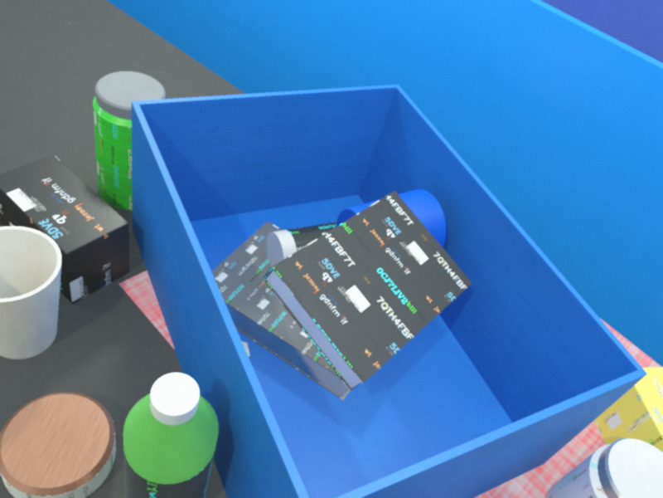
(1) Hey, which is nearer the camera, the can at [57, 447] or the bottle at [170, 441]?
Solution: The bottle
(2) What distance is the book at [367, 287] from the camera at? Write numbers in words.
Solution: Fifty-one centimetres
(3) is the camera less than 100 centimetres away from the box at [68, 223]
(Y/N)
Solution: Y
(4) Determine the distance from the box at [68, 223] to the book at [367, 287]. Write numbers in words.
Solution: Twenty-nine centimetres
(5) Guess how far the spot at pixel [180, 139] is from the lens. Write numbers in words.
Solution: Sixty centimetres
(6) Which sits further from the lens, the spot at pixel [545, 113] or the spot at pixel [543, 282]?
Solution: The spot at pixel [545, 113]
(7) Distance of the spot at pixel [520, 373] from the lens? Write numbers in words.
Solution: Fifty-nine centimetres
